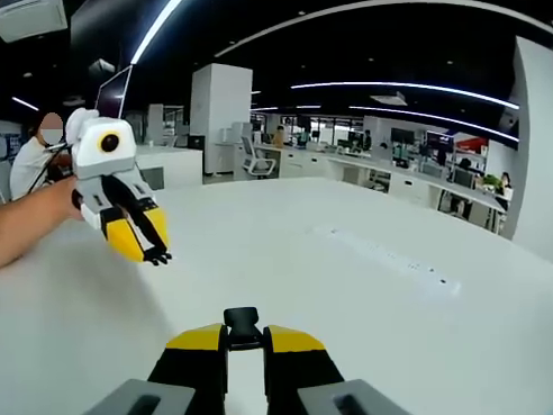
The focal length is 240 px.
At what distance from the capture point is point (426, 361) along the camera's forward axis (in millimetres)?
156

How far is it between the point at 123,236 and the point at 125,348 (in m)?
0.102

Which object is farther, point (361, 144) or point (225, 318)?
point (361, 144)

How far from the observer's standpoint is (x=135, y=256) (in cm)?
18.2

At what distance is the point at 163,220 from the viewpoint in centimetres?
22.2

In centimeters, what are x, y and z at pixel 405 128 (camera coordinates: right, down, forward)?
(301.4, -183.9, 470.6)

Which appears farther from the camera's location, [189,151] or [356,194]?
[189,151]

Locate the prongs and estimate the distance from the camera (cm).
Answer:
(157, 256), 19.4 cm

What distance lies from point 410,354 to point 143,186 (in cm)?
34.5

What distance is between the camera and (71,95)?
3.999 metres

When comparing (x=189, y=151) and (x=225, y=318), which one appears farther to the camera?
(x=189, y=151)

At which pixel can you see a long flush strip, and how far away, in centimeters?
[388, 260], 35.3 centimeters

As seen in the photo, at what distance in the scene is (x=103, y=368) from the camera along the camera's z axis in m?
0.116

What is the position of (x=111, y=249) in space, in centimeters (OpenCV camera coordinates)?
(-25.2, 6.1, 29.8)

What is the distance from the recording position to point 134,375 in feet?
0.400

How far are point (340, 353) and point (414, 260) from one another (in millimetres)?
264

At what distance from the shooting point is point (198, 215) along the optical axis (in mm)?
479

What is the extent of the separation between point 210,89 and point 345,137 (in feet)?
10.065

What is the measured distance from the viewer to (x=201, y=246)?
345 millimetres
